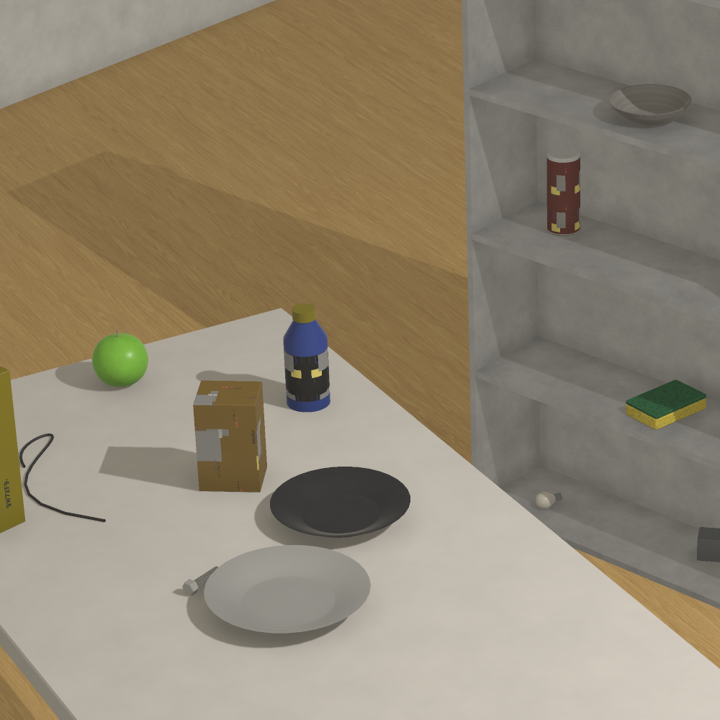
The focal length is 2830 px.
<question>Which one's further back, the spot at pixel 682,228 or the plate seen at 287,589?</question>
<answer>I'd go with the spot at pixel 682,228.</answer>
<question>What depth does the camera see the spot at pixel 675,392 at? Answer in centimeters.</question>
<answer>Depth: 450 centimeters.</answer>
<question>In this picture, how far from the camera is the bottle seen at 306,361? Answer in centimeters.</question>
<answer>Depth: 355 centimeters.</answer>
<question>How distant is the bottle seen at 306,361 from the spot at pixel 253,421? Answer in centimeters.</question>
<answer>Just about 21 centimeters.</answer>
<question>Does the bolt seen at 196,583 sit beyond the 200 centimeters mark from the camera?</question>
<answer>Yep</answer>
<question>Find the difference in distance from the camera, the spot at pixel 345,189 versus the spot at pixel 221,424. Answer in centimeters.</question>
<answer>I'd say 261 centimeters.</answer>
